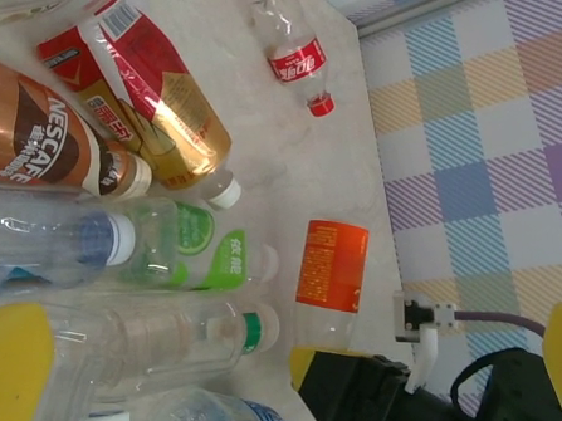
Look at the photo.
A robot reported the brown-labelled bottle at pixel [5, 135] as the more distant object compared with the orange-labelled bottle at pixel [332, 273]. Was that report accurate?
No
In image coordinates where y increases downward, which object has the smaller y value: the brown-labelled bottle at pixel [5, 135] or the orange-labelled bottle at pixel [332, 273]?
The brown-labelled bottle
To bring the orange-labelled bottle at pixel [332, 273] toward the brown-labelled bottle at pixel [5, 135], should the gripper drag it rightward in the image?
No
If a caption for this image read 'the orange-labelled bottle at pixel [332, 273] is on the left, the brown-labelled bottle at pixel [5, 135] is on the right', would the caption contain an error?
Yes
Rebuilding this photo as paper cutout layers, should the brown-labelled bottle at pixel [5, 135] be placed in front of the orange-labelled bottle at pixel [332, 273]?
Yes
